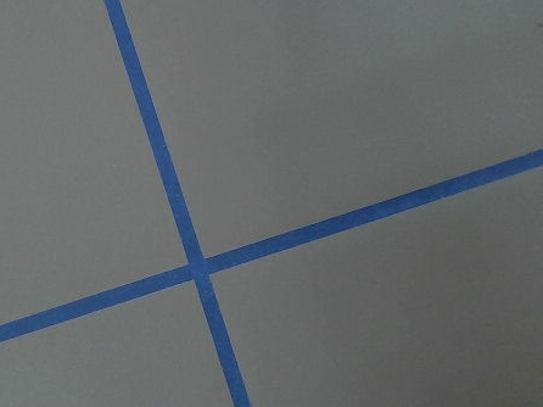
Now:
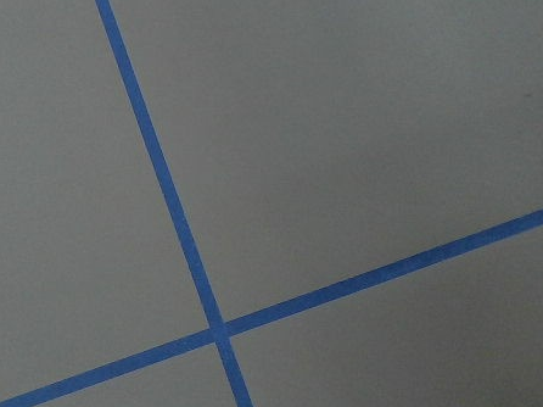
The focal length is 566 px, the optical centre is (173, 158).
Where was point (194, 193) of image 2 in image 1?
[176, 118]
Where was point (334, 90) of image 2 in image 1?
[334, 10]
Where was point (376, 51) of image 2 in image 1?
out of view
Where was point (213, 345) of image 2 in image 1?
[192, 282]
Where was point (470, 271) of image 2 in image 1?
[468, 210]
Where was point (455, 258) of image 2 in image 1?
[454, 197]
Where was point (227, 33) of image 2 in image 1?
out of view
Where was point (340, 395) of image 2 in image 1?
[325, 337]
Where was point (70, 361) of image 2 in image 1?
[33, 297]
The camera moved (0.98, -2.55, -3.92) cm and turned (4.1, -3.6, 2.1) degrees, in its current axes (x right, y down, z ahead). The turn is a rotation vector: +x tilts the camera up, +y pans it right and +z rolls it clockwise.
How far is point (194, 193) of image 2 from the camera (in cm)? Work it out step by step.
In image 1: (176, 118)
Lens distortion: small
Without the rotation = (176, 118) rotated by (-4.1, 3.6, -2.1) degrees = (211, 158)
Parallax in y = 158 - 193 = -35 px
Pixels from centre = 158 - 158 = 0 px
Depth = (focal length * move down - pixels from centre * move ahead) / parallax = (566 * (-2.55) - 0 * (-3.92)) / (-35) = (-1443.3 - 0) / (-35) = -1443.3 / (-35) = 41.2 cm
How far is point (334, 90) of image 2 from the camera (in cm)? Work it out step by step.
In image 1: (334, 10)
Lens distortion: small
Without the rotation = (334, 10) rotated by (-4.1, 3.6, -2.1) degrees = (365, 44)
Parallax in y = 44 - 90 = -46 px
Pixels from centre = 44 - 158 = -114 px
Depth = (focal length * move down - pixels from centre * move ahead) / parallax = (566 * (-2.55) - (-114) * (-3.92)) / (-46) = (-1443.3 - 446.88) / (-46) = -1890.18 / (-46) = 41.1 cm
